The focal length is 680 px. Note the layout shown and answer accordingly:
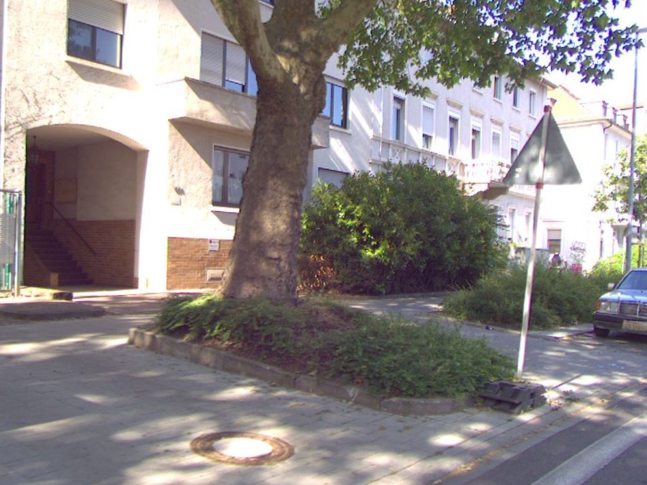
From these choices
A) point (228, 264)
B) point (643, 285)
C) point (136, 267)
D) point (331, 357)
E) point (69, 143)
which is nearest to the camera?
point (331, 357)

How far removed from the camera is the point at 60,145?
20.4 metres

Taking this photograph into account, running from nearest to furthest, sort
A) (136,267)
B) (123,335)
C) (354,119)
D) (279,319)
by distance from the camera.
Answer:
(279,319) < (123,335) < (136,267) < (354,119)

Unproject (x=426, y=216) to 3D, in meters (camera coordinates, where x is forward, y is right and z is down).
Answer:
(20.64, 2.98, -0.74)

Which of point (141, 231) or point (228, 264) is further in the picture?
point (141, 231)

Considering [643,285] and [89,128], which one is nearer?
[643,285]

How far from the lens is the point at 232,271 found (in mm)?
8493

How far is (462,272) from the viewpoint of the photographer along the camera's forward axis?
77.7 feet

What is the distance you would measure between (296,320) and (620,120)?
51505mm

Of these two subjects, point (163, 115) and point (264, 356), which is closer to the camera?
point (264, 356)

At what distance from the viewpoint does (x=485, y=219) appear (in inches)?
932

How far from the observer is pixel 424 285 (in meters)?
21.5

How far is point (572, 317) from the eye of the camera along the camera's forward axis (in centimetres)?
1655

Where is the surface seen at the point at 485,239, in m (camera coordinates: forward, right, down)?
(23.43, 5.27, -0.08)

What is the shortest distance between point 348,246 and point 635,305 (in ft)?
23.3

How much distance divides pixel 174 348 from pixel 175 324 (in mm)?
290

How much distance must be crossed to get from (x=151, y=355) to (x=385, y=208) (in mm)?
12035

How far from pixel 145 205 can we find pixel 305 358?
1178cm

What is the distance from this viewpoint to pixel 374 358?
685cm

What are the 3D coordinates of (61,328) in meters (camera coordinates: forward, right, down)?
(9.53, -3.84, 1.22)

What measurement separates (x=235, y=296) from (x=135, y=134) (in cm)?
1058

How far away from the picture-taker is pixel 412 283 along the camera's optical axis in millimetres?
21005

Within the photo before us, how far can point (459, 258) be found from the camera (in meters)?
22.1
